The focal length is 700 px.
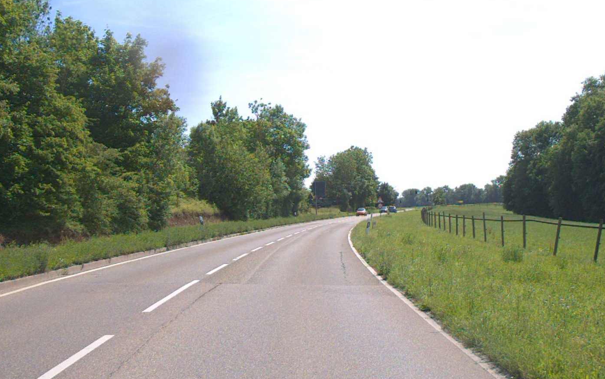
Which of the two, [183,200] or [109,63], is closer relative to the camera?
[109,63]

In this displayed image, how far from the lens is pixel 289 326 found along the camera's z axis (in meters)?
8.88

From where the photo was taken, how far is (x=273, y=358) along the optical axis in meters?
6.94

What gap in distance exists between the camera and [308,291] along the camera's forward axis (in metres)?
12.7

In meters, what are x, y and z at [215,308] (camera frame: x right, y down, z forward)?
(-1.30, 1.69, 10.35)

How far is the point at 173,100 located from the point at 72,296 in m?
31.9

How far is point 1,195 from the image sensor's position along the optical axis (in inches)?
944

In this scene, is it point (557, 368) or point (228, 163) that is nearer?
point (557, 368)

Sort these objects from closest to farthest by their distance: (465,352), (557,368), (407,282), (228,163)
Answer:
(557,368), (465,352), (407,282), (228,163)

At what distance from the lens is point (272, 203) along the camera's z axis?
78.4m

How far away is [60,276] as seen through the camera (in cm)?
1506

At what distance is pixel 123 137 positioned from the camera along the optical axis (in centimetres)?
4331

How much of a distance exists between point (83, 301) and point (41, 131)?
16.8m

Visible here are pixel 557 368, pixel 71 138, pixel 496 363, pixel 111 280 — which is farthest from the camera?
pixel 71 138

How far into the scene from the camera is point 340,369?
260 inches

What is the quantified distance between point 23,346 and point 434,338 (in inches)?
185

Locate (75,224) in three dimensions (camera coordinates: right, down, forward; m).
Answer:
(-9.54, 1.41, 29.22)

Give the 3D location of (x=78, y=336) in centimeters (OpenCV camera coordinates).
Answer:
(-265, 165, 818)

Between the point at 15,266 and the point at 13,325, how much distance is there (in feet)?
18.1

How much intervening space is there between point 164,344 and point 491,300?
17.0 feet

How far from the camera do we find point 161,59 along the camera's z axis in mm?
42650

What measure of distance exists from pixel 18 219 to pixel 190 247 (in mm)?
6257

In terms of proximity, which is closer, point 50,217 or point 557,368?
point 557,368
